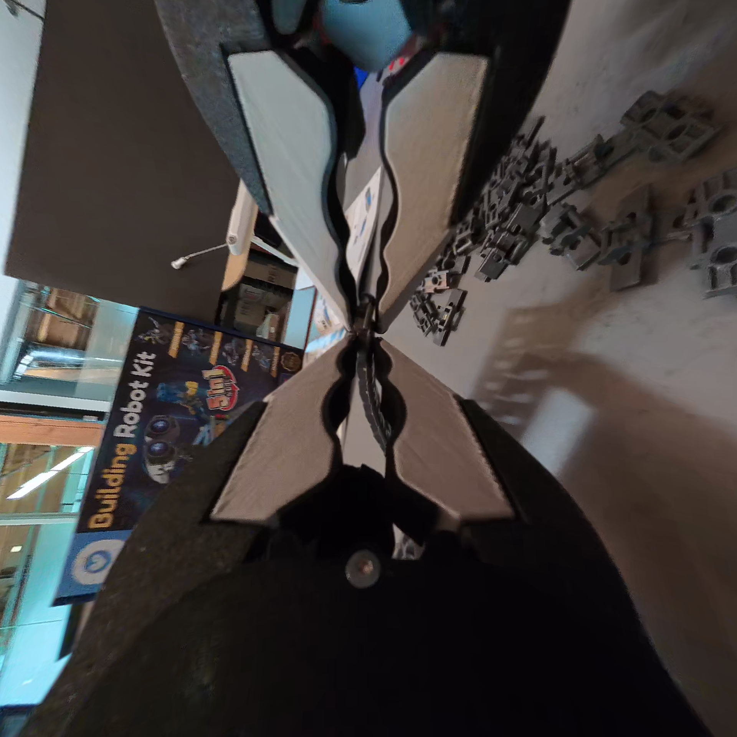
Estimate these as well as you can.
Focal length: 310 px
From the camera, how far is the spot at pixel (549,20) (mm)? I'd estimate 68 mm.
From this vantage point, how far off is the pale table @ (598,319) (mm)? Looks like 127 mm.
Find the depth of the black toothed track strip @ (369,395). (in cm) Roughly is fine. I'd say 14 cm.
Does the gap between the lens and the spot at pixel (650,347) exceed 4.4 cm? yes
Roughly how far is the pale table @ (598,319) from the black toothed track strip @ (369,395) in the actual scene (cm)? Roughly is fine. Straight line: 10 cm.
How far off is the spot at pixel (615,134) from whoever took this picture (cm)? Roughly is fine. About 13 cm from the camera.
